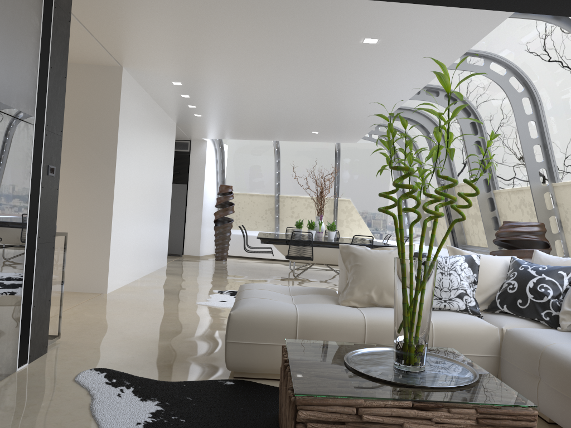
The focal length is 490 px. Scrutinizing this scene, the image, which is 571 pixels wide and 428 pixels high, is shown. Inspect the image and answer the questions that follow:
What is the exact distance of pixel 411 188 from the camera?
2.27 m

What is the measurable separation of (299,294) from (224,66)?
3.18 m

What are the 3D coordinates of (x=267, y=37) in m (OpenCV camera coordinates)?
(-0.18, -1.77, 4.96)

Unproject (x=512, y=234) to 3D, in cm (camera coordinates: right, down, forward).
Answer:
(238, 22, 519)

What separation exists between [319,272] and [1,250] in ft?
27.0

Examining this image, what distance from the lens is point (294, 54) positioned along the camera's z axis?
543cm

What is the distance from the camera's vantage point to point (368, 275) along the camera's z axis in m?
3.72

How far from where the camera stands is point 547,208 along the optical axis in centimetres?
618

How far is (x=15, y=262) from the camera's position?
3065 mm

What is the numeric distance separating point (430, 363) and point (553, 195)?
4.48 metres

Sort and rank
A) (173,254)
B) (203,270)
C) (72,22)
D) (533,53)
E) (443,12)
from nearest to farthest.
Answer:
1. (443,12)
2. (72,22)
3. (533,53)
4. (203,270)
5. (173,254)

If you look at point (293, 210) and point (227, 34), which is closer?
point (227, 34)

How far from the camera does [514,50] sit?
5644 mm

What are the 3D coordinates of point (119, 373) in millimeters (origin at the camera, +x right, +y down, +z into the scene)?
(-1088, 1044, 3232)

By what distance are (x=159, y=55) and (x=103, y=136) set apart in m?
1.32

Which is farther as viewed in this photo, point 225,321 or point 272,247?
point 272,247

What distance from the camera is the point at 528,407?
1938 millimetres

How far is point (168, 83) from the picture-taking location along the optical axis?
22.9 ft

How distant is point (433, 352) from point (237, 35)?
366 cm

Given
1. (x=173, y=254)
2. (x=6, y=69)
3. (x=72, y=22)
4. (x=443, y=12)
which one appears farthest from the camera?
(x=173, y=254)

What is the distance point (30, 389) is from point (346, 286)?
2240 mm

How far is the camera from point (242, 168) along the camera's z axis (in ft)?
42.9

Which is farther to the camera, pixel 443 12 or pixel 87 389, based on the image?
pixel 443 12
